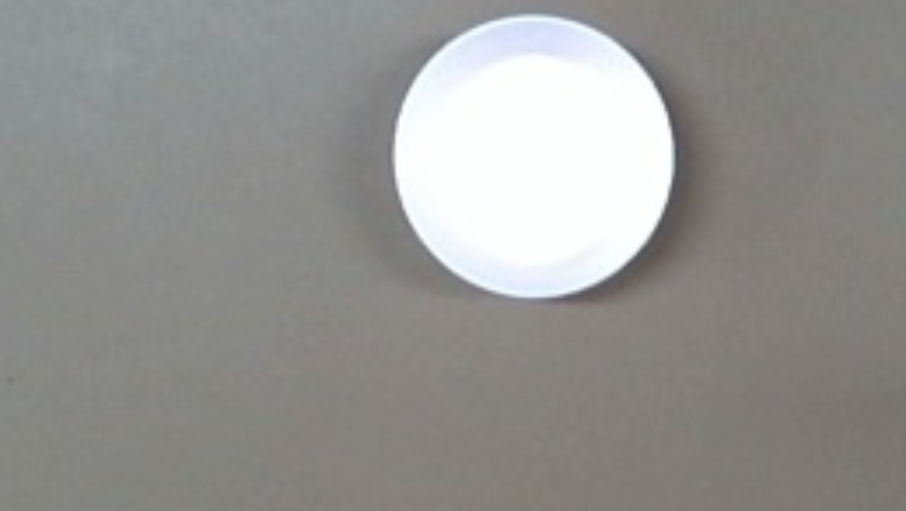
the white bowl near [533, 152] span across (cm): 12.4
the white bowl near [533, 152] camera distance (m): 0.616
